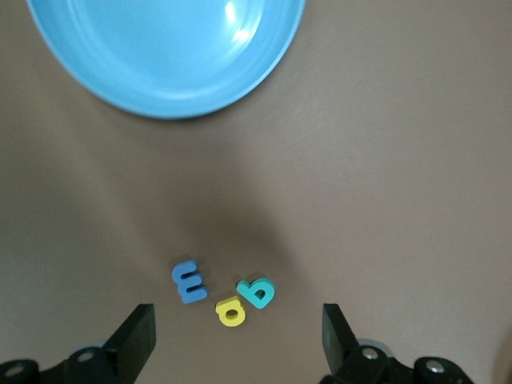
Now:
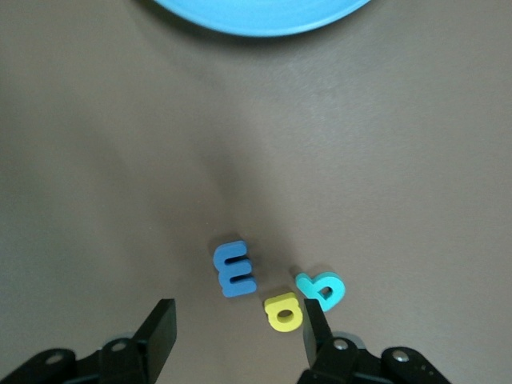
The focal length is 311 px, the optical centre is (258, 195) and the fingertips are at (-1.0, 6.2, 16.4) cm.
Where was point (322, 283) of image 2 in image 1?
[256, 287]
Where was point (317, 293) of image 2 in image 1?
[253, 295]
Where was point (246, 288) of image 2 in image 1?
[199, 295]
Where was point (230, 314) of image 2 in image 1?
[188, 316]
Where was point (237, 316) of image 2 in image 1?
[195, 317]
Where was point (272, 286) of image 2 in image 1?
[220, 292]
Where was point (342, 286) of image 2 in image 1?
[272, 288]
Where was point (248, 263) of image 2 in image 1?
[199, 276]
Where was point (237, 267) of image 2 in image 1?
[190, 280]
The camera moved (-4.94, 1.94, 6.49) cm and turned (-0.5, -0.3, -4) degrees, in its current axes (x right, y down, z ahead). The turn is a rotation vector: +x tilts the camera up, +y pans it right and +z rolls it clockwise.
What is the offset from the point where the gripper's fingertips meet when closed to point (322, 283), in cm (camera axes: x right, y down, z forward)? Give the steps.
In image 1: (256, 287)
Lens distortion: small
With the camera's turn undone = (256, 287) rotated by (0.5, 0.3, 4) degrees = (251, 284)
Shift in x = 251 - 322 = -71 px
Pixels from centre = 251 - 258 = -7 px
Depth = (focal length × move right - pixels from centre × move ahead) / shift = (311 × (-4.94) - (-7) × 6.49) / (-71) = (-1536.34 - (-45.43)) / (-71) = -1490.91 / (-71) = 21.0 cm
Right of the camera = (x - centre x) × depth / focal length = (322 - 258) × 21.0 / 311 = 4.3 cm
Down from the camera = (y - centre y) × depth / focal length = (283 - 195) × 21.0 / 311 = 5.9 cm
From the fingertips = (right, down, depth) - fingertips = (4.3, 5.9, 21.0) - (-1.0, 6.2, 16.4) = (5.3, -0.3, 4.6) cm
Between the fingers? no
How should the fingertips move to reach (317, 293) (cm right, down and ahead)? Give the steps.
In image 1: (253, 295)
Lens distortion: small
With the camera's turn undone = (253, 295) rotated by (0.5, 0.3, 4) degrees = (248, 291)
Shift in x = 248 - 317 = -69 px
Pixels from centre = 248 - 258 = -10 px
Depth = (focal length × move right - pixels from centre × move ahead) / shift = (311 × (-4.94) - (-10) × 6.49) / (-69) = (-1536.34 - (-64.9)) / (-69) = -1471.44 / (-69) = 21.3 cm
Right of the camera = (x - centre x) × depth / focal length = (317 - 258) × 21.3 / 311 = 4.0 cm
Down from the camera = (y - centre y) × depth / focal length = (293 - 195) × 21.3 / 311 = 6.7 cm
From the fingertips = (right, down, depth) - fingertips = (4.0, 6.7, 21.3) - (-1.0, 6.2, 16.4) = (5.0, 0.5, 4.9) cm
Between the fingers? no
